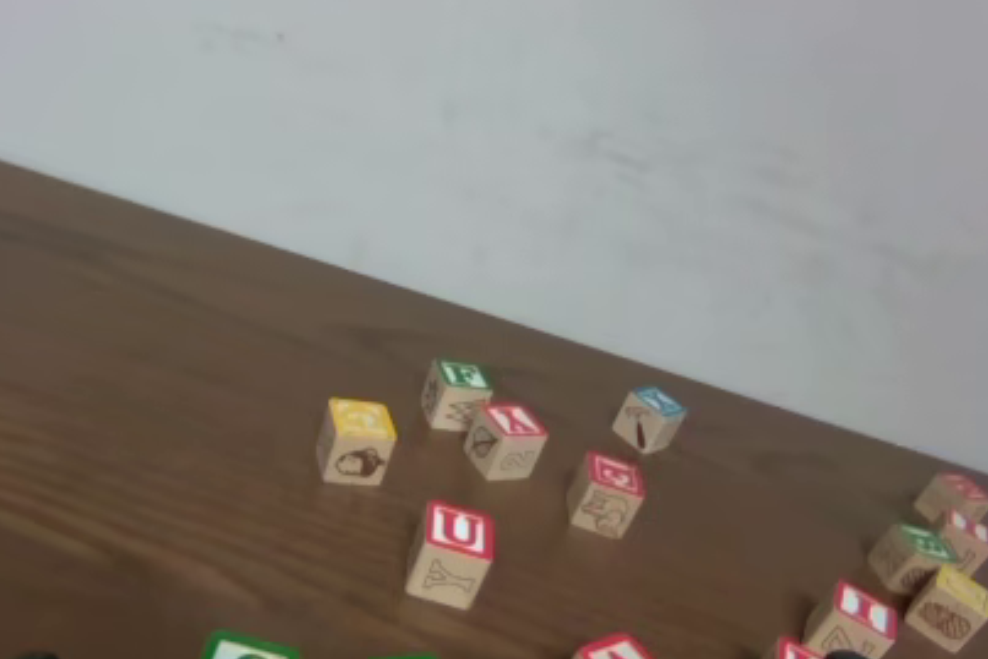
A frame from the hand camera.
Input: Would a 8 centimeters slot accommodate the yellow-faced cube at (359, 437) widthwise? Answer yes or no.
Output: Yes
